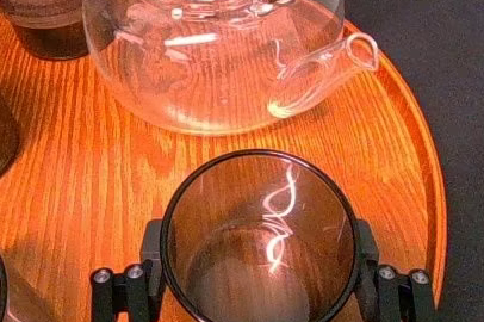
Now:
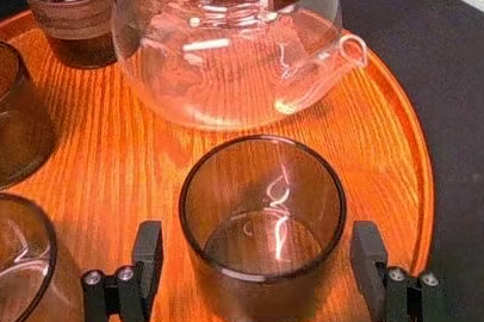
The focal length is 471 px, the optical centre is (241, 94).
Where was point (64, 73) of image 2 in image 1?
[32, 65]
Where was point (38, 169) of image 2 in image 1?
[2, 176]
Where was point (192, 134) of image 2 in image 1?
[175, 138]
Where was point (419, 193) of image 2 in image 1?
[428, 209]
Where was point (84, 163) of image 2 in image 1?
[52, 171]
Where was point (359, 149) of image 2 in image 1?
[361, 156]
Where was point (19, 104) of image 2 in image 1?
out of view
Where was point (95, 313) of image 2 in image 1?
on the gripper
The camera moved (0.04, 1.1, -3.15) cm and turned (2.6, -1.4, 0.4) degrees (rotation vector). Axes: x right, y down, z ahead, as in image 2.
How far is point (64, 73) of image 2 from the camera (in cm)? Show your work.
Match in image 1: (32, 65)
Lens distortion: small
Corrected for the turn = (32, 65) rotated by (-2.6, 1.4, -0.4) degrees = (46, 88)
Parallax in x = 46 - 64 = -18 px
Pixels from centre = 46 - 241 = -195 px
Depth = (focal length * move right - pixels from centre * move ahead) / parallax = (471 * 0.04 - (-195) * (-3.15)) / (-18) = (18.84 - 614.25) / (-18) = -595.41 / (-18) = 33.1 cm
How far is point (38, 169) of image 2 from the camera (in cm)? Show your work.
Match in image 1: (2, 176)
Lens distortion: small
Corrected for the turn = (2, 176) rotated by (-2.6, 1.4, -0.4) degrees = (15, 199)
Parallax in y = 199 - 169 = 30 px
Pixels from centre = 199 - 94 = 105 px
Depth = (focal length * move down - pixels from centre * move ahead) / parallax = (471 * 1.1 - 105 * (-3.15)) / 30 = (518.1 - (-330.75)) / 30 = 848.85 / 30 = 28.3 cm
